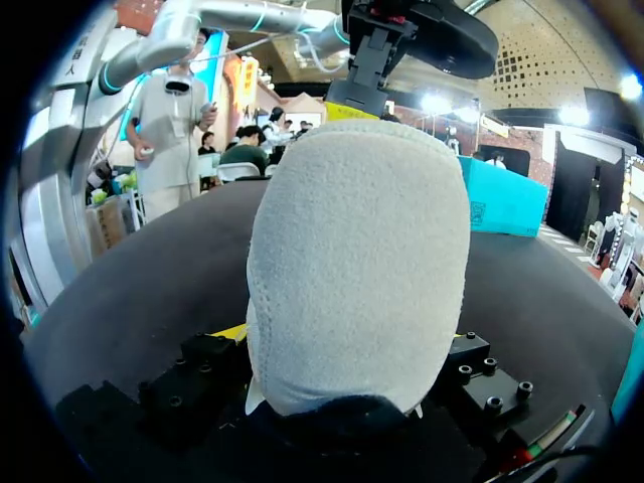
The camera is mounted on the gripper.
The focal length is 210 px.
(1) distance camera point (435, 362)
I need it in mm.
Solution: 54 mm
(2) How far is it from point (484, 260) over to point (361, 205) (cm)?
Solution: 29.1 cm
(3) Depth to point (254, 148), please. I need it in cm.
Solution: 154.8 cm
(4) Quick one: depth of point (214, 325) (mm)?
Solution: 134 mm
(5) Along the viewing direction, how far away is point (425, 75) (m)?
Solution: 4.085 m
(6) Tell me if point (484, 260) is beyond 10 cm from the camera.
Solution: yes
